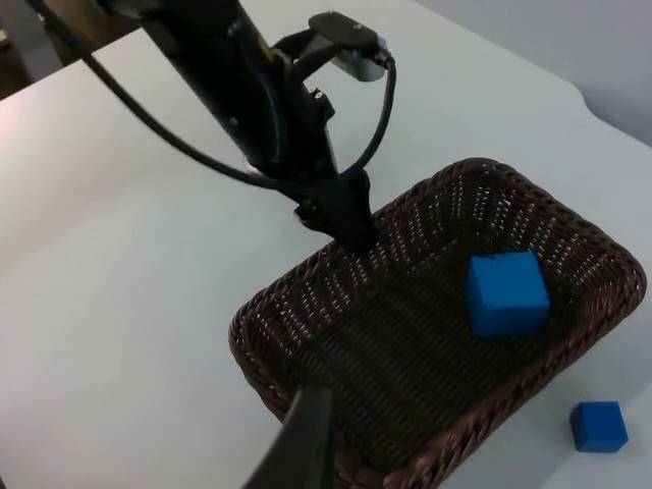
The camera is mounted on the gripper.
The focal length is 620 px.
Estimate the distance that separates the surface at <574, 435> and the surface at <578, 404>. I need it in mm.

27 mm.

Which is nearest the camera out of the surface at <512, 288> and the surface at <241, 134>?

The surface at <241, 134>.

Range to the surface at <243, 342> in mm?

467 mm.

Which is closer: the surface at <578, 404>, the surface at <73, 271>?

The surface at <578, 404>.

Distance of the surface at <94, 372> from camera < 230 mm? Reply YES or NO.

NO.

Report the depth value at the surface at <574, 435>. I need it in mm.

479 mm.

